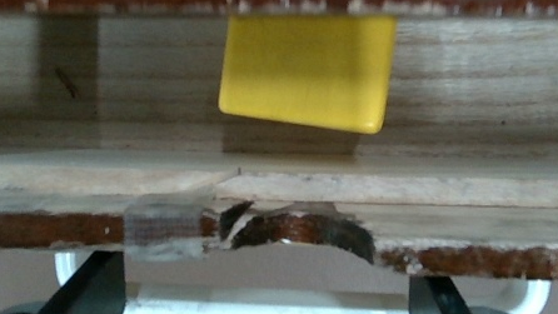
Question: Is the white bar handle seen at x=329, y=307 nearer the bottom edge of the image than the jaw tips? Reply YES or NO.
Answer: YES

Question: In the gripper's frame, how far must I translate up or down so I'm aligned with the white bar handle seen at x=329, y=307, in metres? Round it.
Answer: down 0.03 m

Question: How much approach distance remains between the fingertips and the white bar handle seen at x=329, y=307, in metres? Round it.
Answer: 0.04 m

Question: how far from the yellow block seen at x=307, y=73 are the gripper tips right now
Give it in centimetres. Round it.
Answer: 7 cm

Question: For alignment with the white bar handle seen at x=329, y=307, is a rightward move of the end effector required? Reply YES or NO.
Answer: YES

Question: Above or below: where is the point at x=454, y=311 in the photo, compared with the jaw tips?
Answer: below

